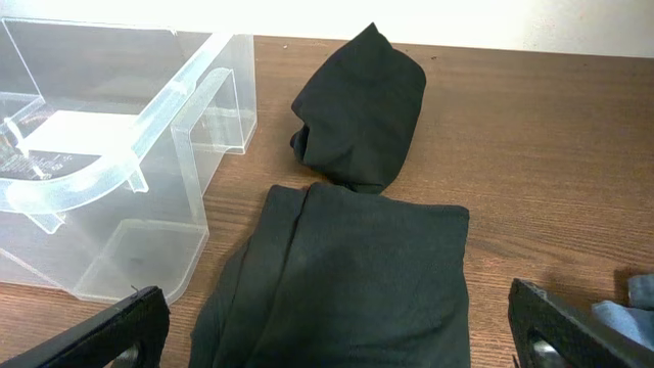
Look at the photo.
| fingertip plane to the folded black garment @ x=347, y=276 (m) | 0.11 |
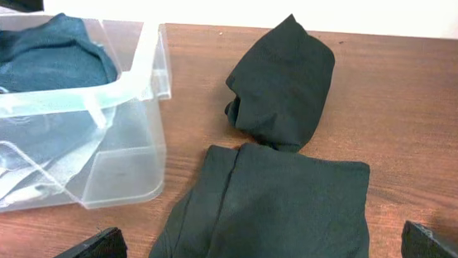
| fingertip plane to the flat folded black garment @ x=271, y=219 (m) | 0.11 |
